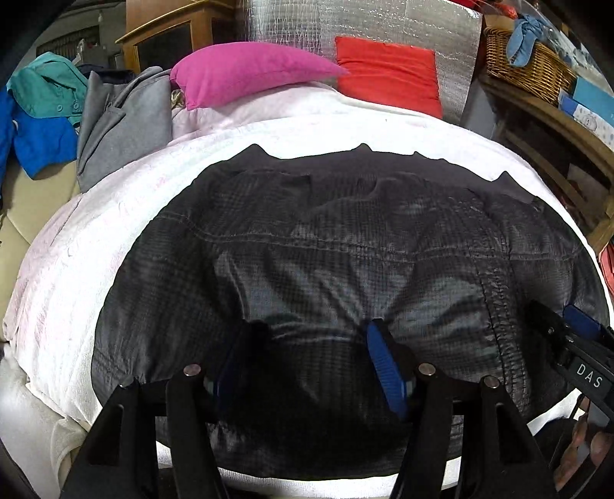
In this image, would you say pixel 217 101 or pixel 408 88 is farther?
pixel 408 88

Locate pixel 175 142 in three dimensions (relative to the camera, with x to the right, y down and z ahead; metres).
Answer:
(-0.308, -0.285, 0.438)

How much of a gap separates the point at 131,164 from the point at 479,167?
75.1cm

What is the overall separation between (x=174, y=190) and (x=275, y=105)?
34.4 centimetres

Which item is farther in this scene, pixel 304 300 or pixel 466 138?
pixel 466 138

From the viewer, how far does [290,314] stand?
133 mm

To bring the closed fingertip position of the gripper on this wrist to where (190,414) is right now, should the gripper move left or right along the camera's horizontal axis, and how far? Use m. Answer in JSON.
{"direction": "left", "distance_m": 0.033}

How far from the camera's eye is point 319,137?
395mm

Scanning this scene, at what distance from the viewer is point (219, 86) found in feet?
1.134

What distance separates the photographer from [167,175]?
1.036ft

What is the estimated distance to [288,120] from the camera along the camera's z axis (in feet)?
1.523

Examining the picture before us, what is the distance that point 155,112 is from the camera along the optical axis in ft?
1.285

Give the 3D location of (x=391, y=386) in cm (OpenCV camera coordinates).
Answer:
(3.1, 4.4, 7.4)

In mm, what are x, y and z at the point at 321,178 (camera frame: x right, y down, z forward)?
(14, -84, 221)

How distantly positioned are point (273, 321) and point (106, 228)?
30.8 cm

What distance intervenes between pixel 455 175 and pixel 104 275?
1.489 feet

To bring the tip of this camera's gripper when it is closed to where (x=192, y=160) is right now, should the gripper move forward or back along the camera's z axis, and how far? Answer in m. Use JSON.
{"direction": "forward", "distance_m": 0.208}

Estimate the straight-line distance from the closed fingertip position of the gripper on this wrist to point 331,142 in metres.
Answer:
0.358

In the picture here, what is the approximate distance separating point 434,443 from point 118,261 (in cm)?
31.4

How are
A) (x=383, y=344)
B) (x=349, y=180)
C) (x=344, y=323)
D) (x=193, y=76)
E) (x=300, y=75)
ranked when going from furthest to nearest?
(x=300, y=75) → (x=193, y=76) → (x=349, y=180) → (x=344, y=323) → (x=383, y=344)

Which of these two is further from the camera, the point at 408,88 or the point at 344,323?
the point at 408,88

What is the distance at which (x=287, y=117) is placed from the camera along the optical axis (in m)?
0.473

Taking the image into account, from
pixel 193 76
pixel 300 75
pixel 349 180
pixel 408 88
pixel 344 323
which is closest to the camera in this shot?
pixel 344 323

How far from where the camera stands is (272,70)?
372mm

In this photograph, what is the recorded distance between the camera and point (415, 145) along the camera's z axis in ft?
1.314

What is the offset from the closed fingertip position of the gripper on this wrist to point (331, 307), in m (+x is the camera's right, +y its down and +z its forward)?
(0.014, -0.010, 0.003)

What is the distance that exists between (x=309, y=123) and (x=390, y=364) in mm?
502
